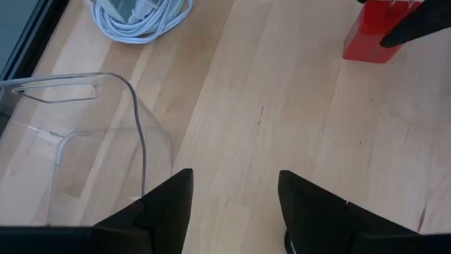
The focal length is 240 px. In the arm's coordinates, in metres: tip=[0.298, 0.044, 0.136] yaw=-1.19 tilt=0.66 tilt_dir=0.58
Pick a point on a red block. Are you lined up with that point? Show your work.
Red block: pixel (381, 14)
Going straight down, the gripper lands at: (244, 197)
Gap right in the image ≈ 0.128 m
Gap up in the image ≈ 0.150 m
Image right, in the arm's axes = (cos(yaw), sin(yaw)) = (cos(-1.19), sin(-1.19)) = (0.372, -0.928)
Image up, in the arm's axes = (-sin(yaw), cos(yaw)) = (0.928, 0.372)
Move = gap right × image right + gap up × image up = 0.128 × (0.372, -0.928) + 0.150 × (0.928, 0.372) = (0.187, -0.063) m
Target = tip + move = (0.298, 0.044) + (0.187, -0.063) = (0.485, -0.019) m
Length of the move = √(0.187² + (-0.063)²) = 0.197 m
Lined up (within 0.02 m)? 0.197 ≥ 0.02, so no
